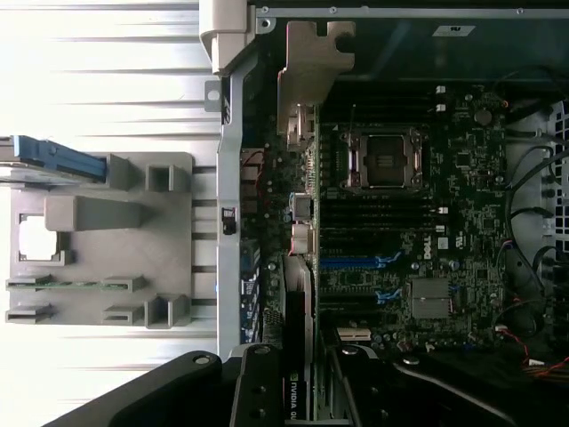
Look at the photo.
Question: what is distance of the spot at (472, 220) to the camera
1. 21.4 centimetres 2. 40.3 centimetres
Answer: 2.

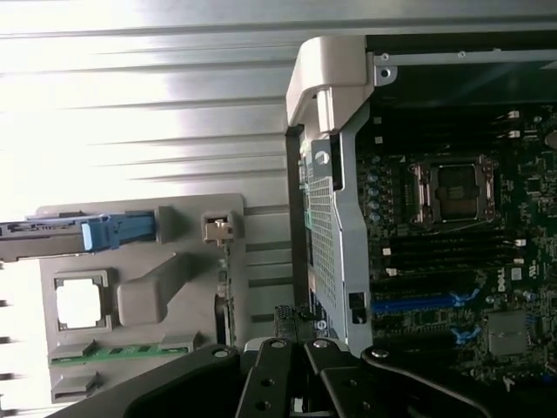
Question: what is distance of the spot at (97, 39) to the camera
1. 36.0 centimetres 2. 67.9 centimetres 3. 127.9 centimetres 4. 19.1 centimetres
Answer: 1.

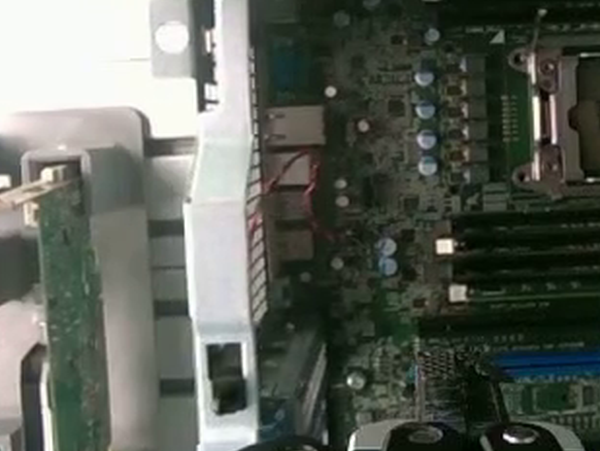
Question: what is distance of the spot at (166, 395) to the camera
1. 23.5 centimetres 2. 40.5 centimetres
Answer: 2.

